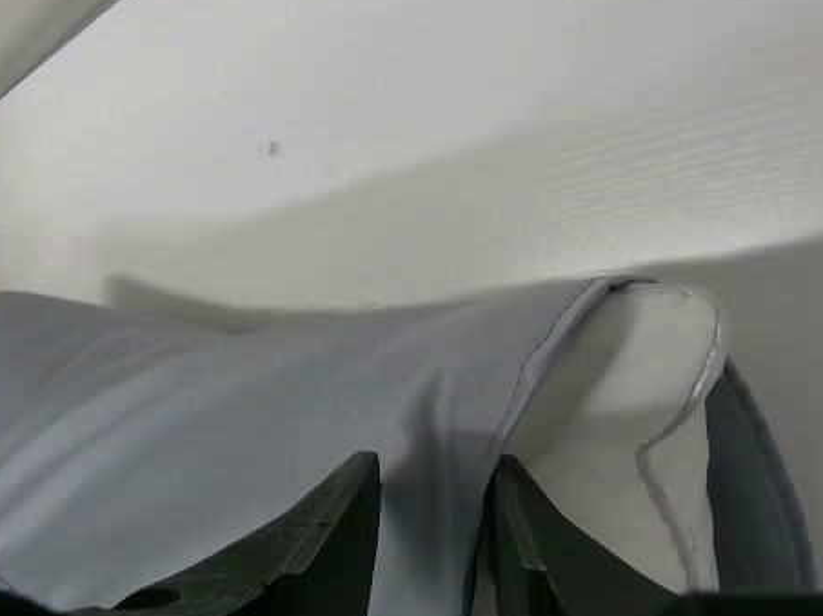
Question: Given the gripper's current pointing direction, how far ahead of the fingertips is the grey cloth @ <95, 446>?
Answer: I'd say 8.6 centimetres.

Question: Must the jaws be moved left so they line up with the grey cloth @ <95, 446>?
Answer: yes

